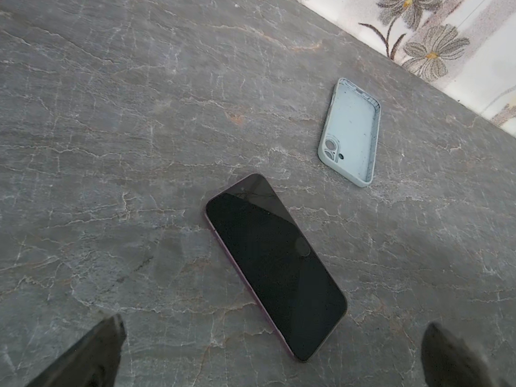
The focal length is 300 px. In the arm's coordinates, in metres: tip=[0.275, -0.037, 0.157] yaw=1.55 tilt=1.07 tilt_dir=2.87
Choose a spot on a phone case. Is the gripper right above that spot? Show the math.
Phone case: at (349, 135)
Where the gripper would land: (176, 351)
Error right in the picture ≈ 0.182 m
Error up in the picture ≈ 0.226 m
Picture right, in the arm's axes = (cos(yaw), sin(yaw)) = (cos(1.55), sin(1.55)) = (0.021, 1.000)
Picture up, in the arm's axes = (-sin(yaw), cos(yaw)) = (-1.000, 0.021)
Move = error right * picture right + error up * picture up = 0.182 * (0.021, 1.000) + 0.226 * (-1.000, 0.021) = (-0.222, 0.187) m
Goal = tip + move = (0.275, -0.037) + (-0.222, 0.187) = (0.053, 0.150) m
Distance to move = sqrt((-0.222)^2 + 0.187^2) = 0.290 m
Lined up (within 0.02 m)? 0.290 >= 0.02, so no
